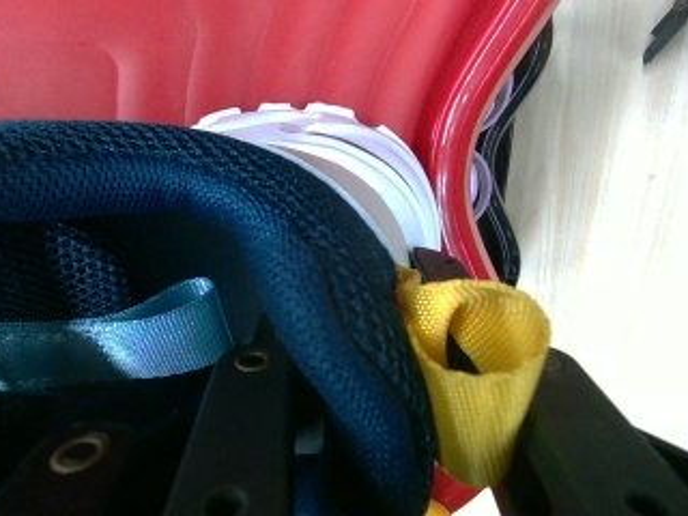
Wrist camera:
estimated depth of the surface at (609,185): 41.4 centimetres
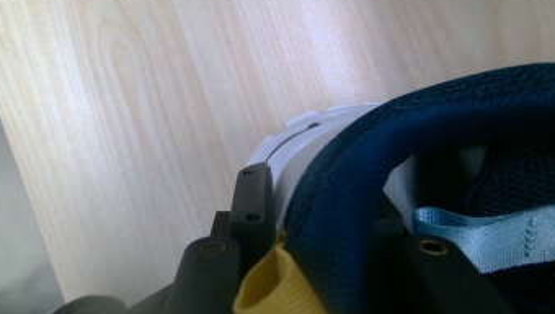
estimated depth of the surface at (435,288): 6.0 centimetres
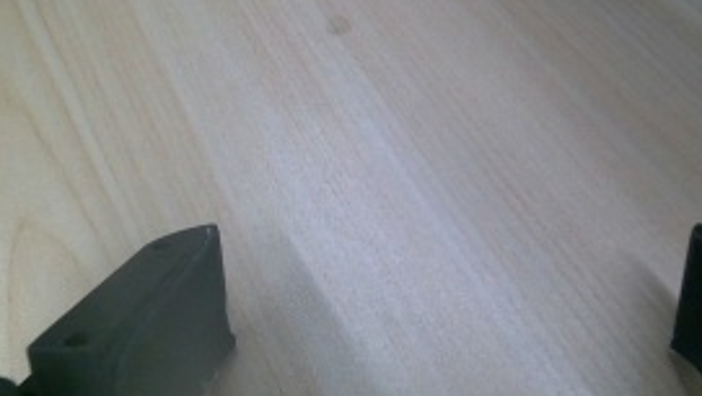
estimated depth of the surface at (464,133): 12.2 centimetres
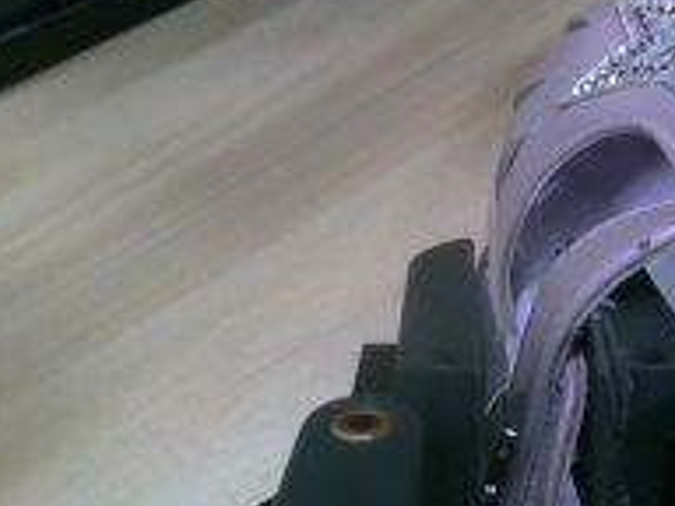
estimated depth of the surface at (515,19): 19.6 centimetres
